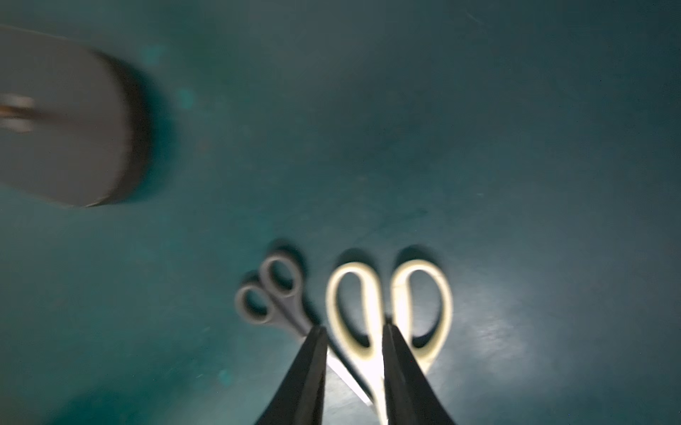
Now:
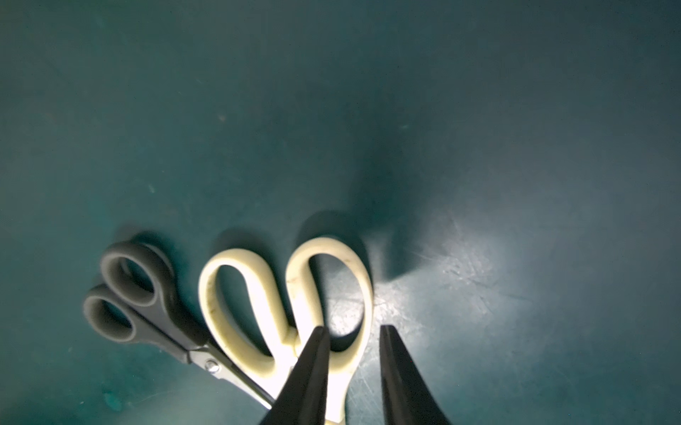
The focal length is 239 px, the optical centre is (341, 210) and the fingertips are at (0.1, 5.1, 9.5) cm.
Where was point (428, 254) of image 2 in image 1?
[491, 280]
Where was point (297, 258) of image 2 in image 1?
[403, 271]
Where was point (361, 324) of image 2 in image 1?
[437, 327]
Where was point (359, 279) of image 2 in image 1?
[443, 291]
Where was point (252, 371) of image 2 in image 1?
[355, 355]
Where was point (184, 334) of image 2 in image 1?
[307, 321]
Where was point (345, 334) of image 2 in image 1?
[424, 334]
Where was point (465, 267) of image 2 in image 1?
[517, 291]
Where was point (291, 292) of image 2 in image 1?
[394, 295]
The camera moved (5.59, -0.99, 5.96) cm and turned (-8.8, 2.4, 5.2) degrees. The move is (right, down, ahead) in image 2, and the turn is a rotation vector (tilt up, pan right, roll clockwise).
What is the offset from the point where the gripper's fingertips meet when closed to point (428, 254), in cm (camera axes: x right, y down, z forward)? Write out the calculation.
Match in image 1: (491, 280)
Lens distortion: small
Corrected for the turn = (491, 280) rotated by (8.8, -2.4, -5.2) degrees = (477, 228)
Shift in x = 477 - 428 = 49 px
Pixels from centre = 477 - 341 = 136 px
Depth = (focal length × move right - pixels from centre × move ahead) / shift = (239 × 5.59 - 136 × 5.96) / 49 = (1336.01 - 810.56) / 49 = 525.45 / 49 = 10.7 cm
Right of the camera = (x - centre x) × depth / focal length = (428 - 341) × 10.7 / 239 = 3.9 cm
Down from the camera = (y - centre y) × depth / focal length = (254 - 210) × 10.7 / 239 = 2.0 cm
Offset = (right, down, depth) - fingertips = (3.9, 2.0, 10.7) - (0.1, 5.1, 9.5) = (3.8, -3.1, 1.2) cm
Between the fingers? no
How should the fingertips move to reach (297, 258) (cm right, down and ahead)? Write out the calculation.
Match in image 1: (403, 271)
Lens distortion: small
Corrected for the turn = (403, 271) rotated by (8.8, -2.4, -5.2) degrees = (394, 228)
Shift in x = 394 - 297 = 97 px
Pixels from centre = 394 - 341 = 53 px
Depth = (focal length × move right - pixels from centre × move ahead) / shift = (239 × 5.59 - 53 × 5.96) / 97 = (1336.01 - 315.88) / 97 = 1020.13 / 97 = 10.5 cm
Right of the camera = (x - centre x) × depth / focal length = (297 - 341) × 10.5 / 239 = -1.9 cm
Down from the camera = (y - centre y) × depth / focal length = (258 - 210) × 10.5 / 239 = 2.1 cm
Offset = (right, down, depth) - fingertips = (-1.9, 2.1, 10.5) - (0.1, 5.1, 9.5) = (-2.0, -3.0, 1.0) cm
Between the fingers? no
